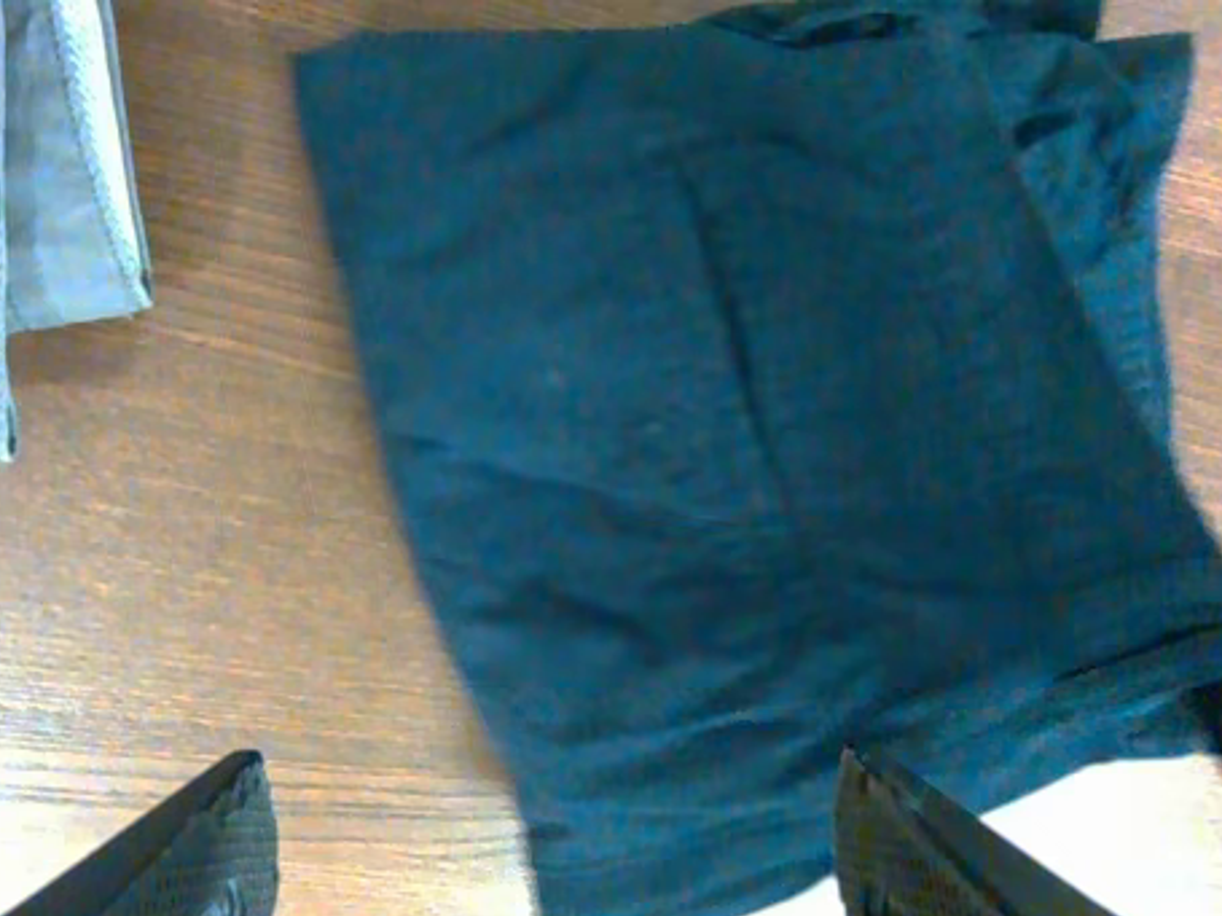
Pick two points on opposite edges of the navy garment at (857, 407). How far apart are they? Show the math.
Real size ≈ 29.2 cm
Edges: (404, 518), (1158, 334)
Apparent size = sqrt((1158 - 404)^2 + (518 - 334)^2) = 776 px
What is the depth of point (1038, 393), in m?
0.317
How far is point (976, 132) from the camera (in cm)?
29.6
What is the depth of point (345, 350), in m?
0.289
